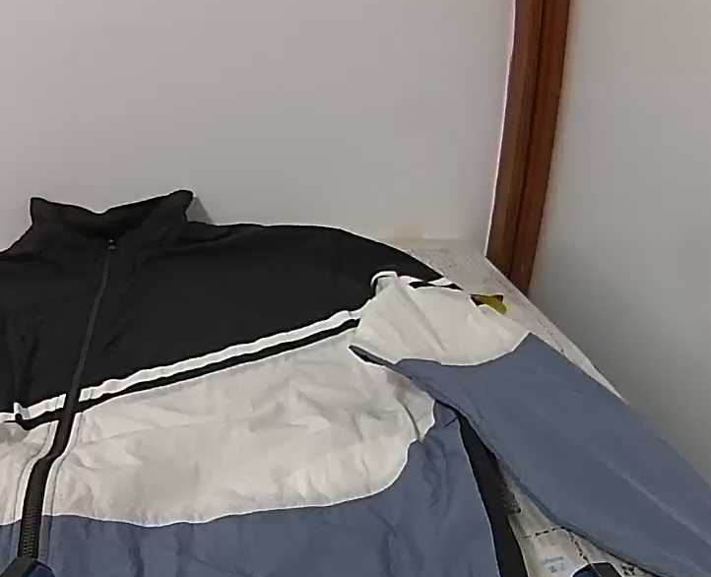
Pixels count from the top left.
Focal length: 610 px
The camera's distance to pixel (x=259, y=521) comes out to 14 inches.
Of pixel (x=626, y=555) and pixel (x=533, y=181), the camera is closer to pixel (x=626, y=555).
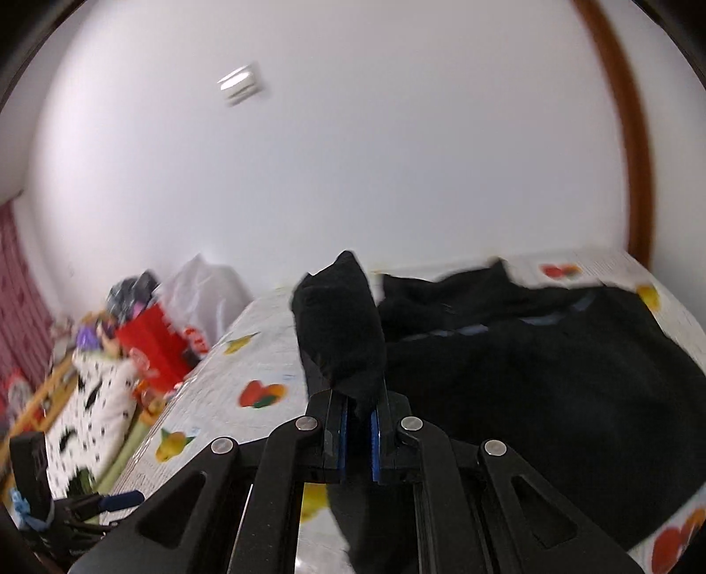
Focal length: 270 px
The camera's distance to pixel (x=409, y=234) comes out to 21 inches.
Of pixel (x=276, y=387) and pixel (x=406, y=183), the camera is closer to pixel (x=276, y=387).
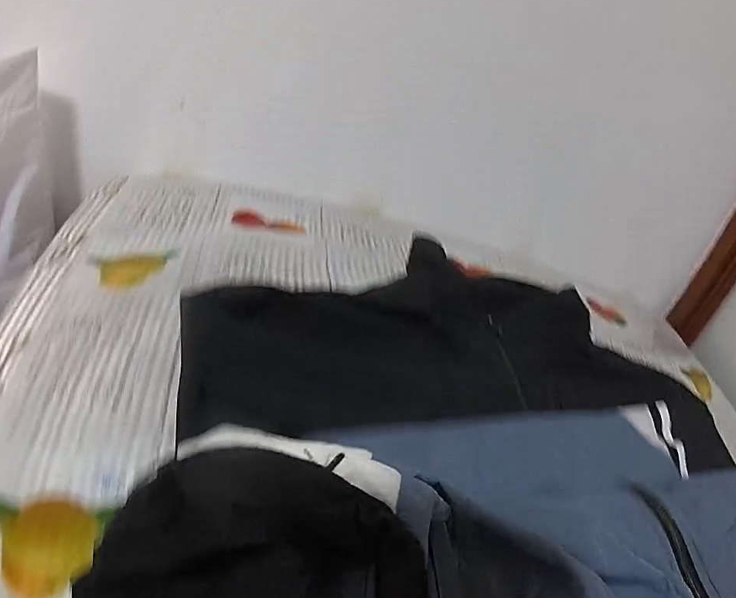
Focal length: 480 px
The camera's distance to pixel (x=444, y=26) comes out to 19 inches.
Of pixel (x=31, y=218) and the table @ (x=17, y=418), the camera is closer to the table @ (x=17, y=418).
